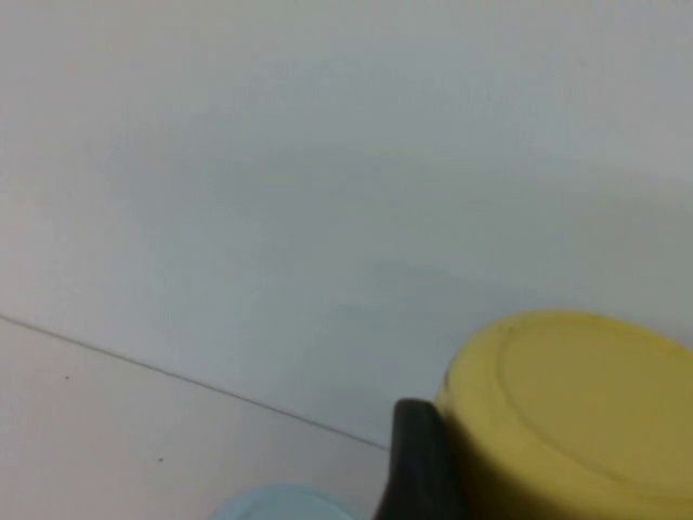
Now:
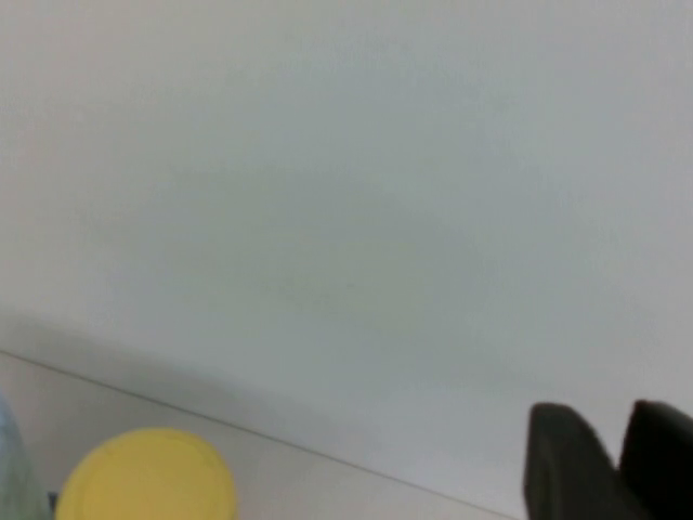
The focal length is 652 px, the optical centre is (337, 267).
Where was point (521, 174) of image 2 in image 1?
out of view
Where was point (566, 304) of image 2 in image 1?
out of view
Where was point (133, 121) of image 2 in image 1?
[432, 179]
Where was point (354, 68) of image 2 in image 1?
out of view
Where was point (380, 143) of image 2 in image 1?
out of view
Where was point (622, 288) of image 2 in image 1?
out of view
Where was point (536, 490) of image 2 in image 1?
on the gripper
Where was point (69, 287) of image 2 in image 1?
[360, 368]
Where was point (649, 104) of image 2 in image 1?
out of view
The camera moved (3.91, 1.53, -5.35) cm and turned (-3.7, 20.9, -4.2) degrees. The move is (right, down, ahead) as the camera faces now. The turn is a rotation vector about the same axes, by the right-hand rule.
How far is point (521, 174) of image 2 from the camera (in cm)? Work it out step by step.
Match in image 1: out of view, so can't triangulate
Depth ~ 26.4 cm
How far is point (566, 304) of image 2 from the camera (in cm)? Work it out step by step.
Match in image 1: out of view, so can't triangulate
Depth ~ 30.3 cm
